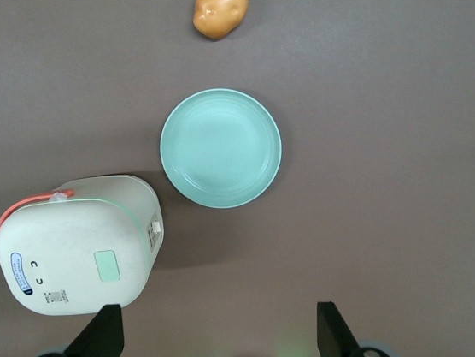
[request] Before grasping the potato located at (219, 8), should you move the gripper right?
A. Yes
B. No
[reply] B.
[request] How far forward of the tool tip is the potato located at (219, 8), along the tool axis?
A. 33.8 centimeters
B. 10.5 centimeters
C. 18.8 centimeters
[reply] A.
